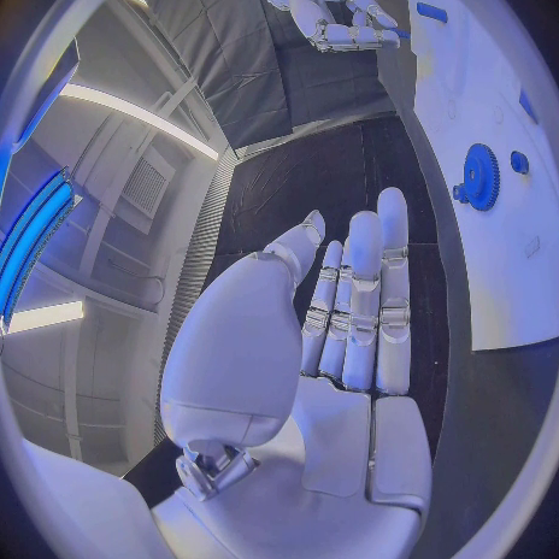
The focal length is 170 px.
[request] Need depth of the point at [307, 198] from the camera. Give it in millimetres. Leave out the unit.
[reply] 909
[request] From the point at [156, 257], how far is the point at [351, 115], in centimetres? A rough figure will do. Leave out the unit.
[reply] 225
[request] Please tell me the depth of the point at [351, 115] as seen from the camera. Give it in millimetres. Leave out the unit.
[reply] 876
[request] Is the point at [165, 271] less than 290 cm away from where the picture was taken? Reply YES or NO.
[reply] YES
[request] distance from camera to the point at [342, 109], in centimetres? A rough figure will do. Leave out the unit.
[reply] 86
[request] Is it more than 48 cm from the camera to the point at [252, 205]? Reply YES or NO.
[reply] YES
